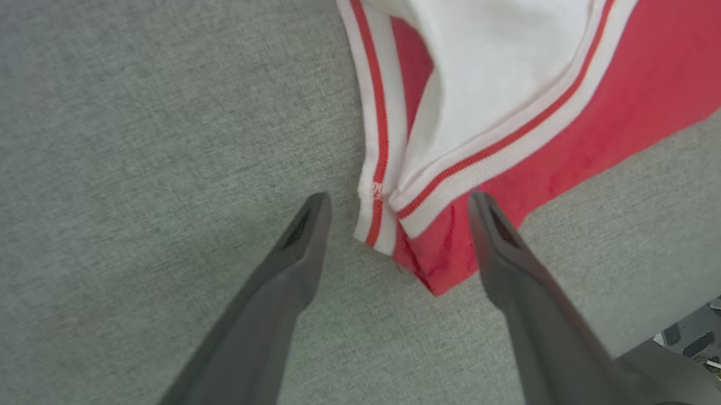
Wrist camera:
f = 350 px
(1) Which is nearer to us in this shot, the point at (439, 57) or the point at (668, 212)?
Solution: the point at (439, 57)
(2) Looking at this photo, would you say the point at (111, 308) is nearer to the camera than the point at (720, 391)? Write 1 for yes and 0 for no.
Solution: 1
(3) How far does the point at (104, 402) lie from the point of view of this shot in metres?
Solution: 0.142 m
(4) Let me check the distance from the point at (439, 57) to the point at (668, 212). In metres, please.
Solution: 0.143 m
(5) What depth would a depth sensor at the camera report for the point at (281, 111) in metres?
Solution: 0.121 m
